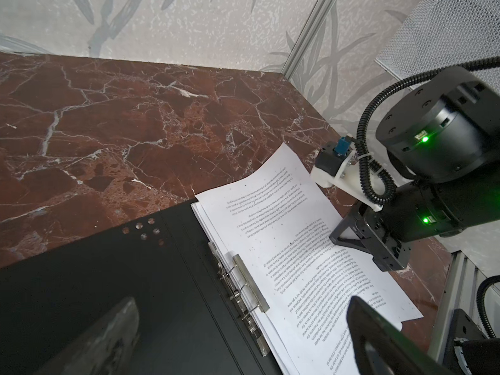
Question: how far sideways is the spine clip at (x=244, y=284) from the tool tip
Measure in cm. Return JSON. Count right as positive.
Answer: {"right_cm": 0.5}

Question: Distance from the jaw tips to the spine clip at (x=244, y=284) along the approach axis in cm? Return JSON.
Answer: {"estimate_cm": 11.9}

